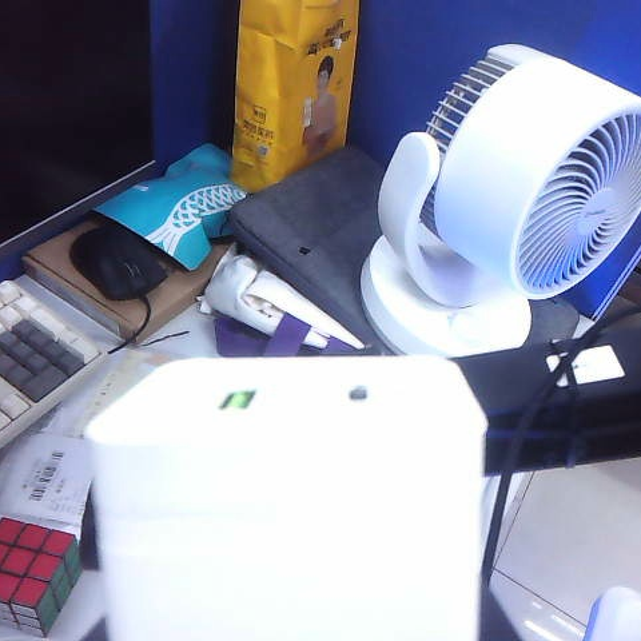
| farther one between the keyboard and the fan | the keyboard |
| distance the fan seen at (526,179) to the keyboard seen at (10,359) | 19.5 in |
